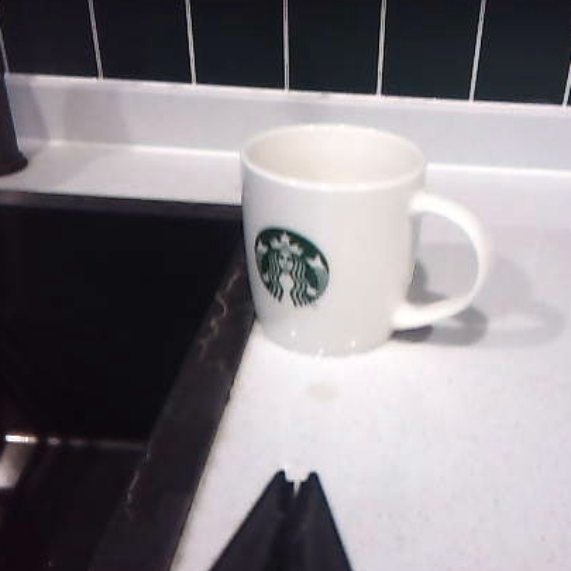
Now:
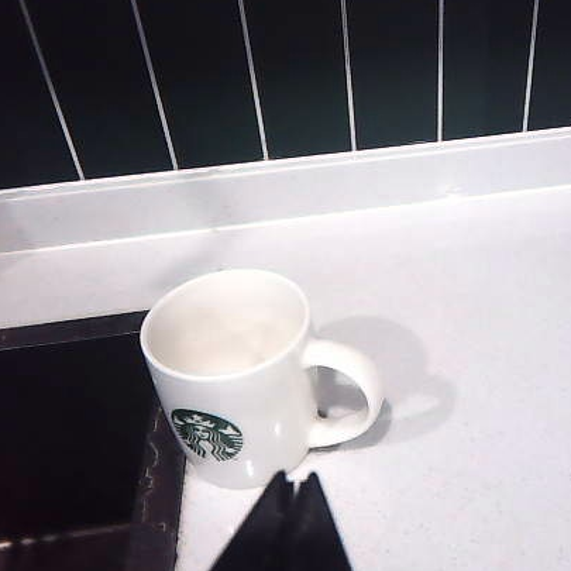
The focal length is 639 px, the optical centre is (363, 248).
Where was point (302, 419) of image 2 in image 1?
[392, 288]
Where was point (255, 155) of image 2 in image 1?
[369, 88]
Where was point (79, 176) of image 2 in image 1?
[192, 80]
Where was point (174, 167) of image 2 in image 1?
[285, 86]
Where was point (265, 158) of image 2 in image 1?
[378, 93]
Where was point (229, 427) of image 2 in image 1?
[317, 258]
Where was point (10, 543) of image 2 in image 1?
[36, 438]
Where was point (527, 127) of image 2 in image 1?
out of view
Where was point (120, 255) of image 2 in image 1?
[214, 164]
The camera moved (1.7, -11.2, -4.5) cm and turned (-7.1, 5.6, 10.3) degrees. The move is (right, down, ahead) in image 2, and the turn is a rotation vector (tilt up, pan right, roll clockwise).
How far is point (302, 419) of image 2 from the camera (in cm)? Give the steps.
Match in image 1: (392, 288)
Lens distortion: small
With the camera's turn undone = (392, 288) rotated by (7.1, -5.6, -10.3) degrees = (329, 209)
Disparity in y = 209 - 419 = -210 px
Pixels from centre = 209 - 248 = -39 px
Depth = (focal length * move down - pixels from centre * move ahead) / disparity = (639 * (-11.2) - (-39) * (-4.5)) / (-210) = (-7156.8 - 175.5) / (-210) = -7332.3 / (-210) = 34.9 cm
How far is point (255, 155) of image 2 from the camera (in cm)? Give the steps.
Match in image 1: (369, 88)
Lens distortion: small
With the camera's turn undone = (369, 88) rotated by (7.1, -5.6, -10.3) degrees = (268, 7)
Disparity in y = 7 - 155 = -148 px
Pixels from centre = 7 - 248 = -241 px
Depth = (focal length * move down - pixels from centre * move ahead) / disparity = (639 * (-11.2) - (-241) * (-4.5)) / (-148) = (-7156.8 - 1084.5) / (-148) = -8241.3 / (-148) = 55.7 cm
